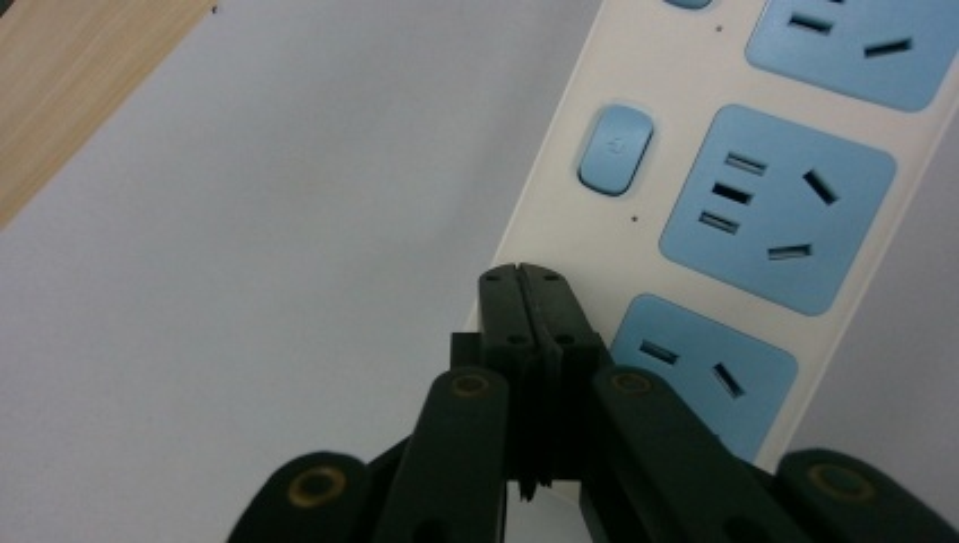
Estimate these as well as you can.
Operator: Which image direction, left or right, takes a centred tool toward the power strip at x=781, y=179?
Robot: right
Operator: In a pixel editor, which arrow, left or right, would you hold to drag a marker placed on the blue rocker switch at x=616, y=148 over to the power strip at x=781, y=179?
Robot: right
